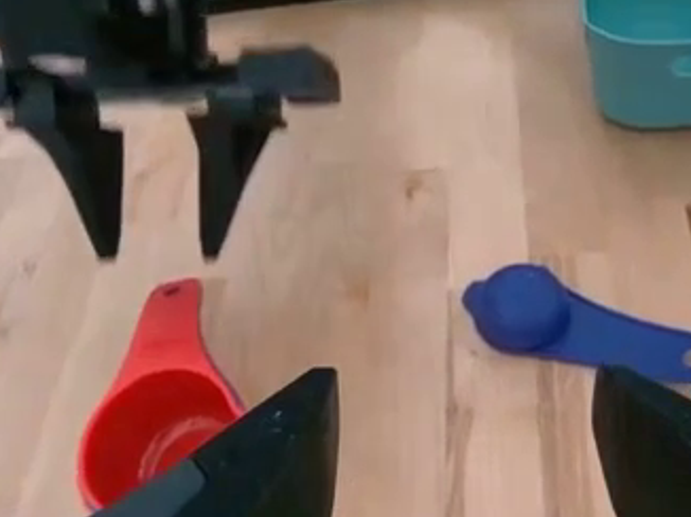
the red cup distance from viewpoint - 346 millimetres
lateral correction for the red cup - Left by 131 millimetres
